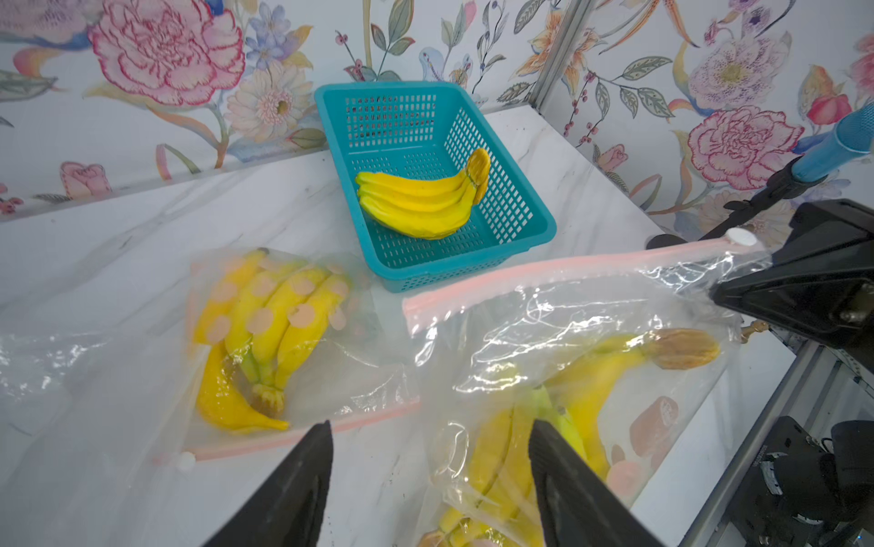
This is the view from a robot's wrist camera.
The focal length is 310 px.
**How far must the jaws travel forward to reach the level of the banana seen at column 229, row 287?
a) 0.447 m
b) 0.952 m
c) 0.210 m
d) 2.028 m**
c) 0.210 m

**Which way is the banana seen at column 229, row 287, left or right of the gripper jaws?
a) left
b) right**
a) left

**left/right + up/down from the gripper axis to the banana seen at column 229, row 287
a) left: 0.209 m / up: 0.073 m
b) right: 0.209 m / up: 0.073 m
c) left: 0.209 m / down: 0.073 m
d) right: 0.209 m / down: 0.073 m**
c) left: 0.209 m / down: 0.073 m

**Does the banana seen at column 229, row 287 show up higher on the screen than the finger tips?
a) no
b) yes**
b) yes

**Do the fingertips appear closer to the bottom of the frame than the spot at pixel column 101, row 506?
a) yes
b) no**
b) no

